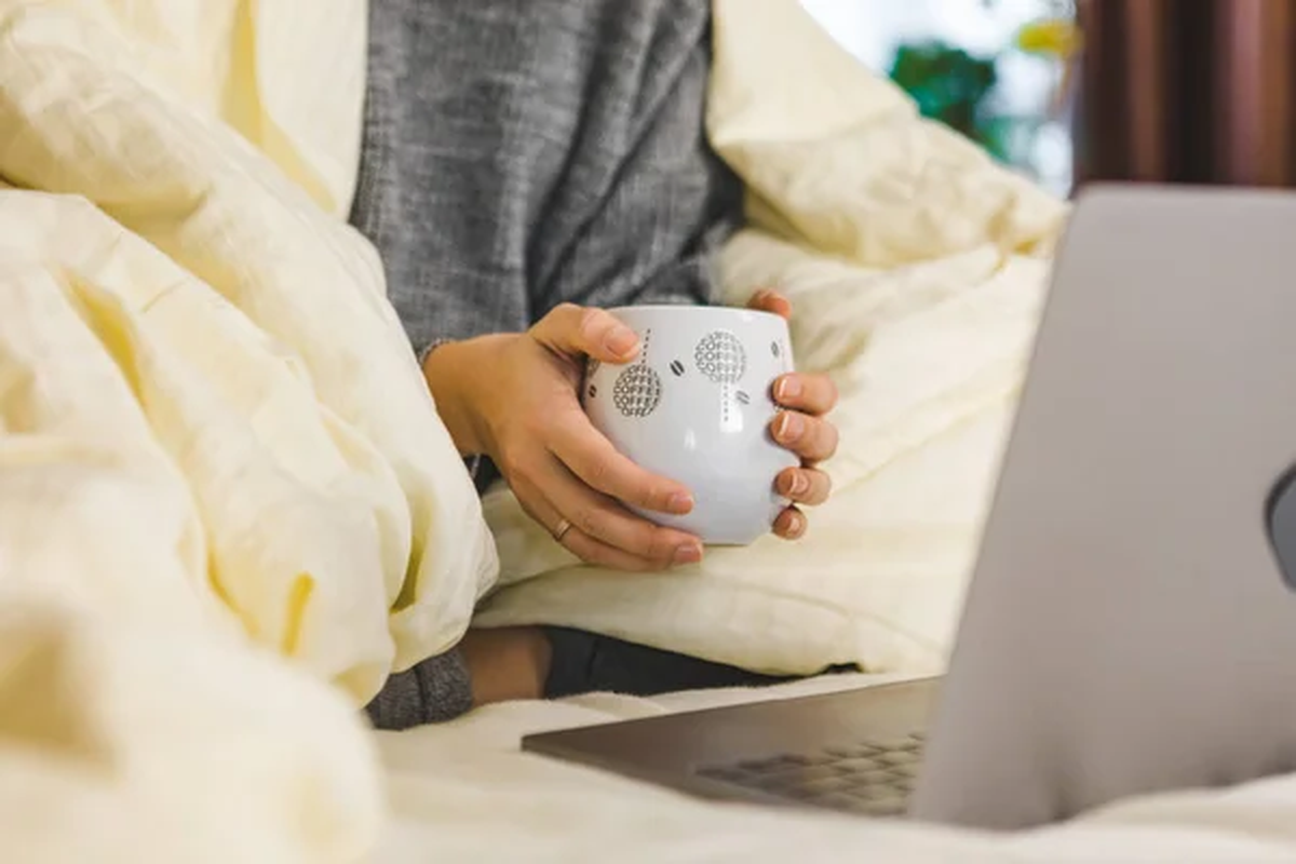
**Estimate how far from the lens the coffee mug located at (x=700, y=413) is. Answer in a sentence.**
From the viewpoint of this photo, the coffee mug located at (x=700, y=413) is 1.017 m away.

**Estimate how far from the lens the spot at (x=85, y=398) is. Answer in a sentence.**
From the viewpoint of this photo, the spot at (x=85, y=398) is 0.842 m away.

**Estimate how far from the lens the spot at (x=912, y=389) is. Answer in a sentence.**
From the viewpoint of this photo, the spot at (x=912, y=389) is 1.144 m away.

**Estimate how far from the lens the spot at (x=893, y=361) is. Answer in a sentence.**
From the viewpoint of this photo, the spot at (x=893, y=361) is 1.150 m away.

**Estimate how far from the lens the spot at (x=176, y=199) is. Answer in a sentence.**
From the viewpoint of this photo, the spot at (x=176, y=199) is 0.963 m away.

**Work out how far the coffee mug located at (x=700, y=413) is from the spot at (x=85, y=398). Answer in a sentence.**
A string stretched from the coffee mug located at (x=700, y=413) to the spot at (x=85, y=398) would measure 0.268 m.

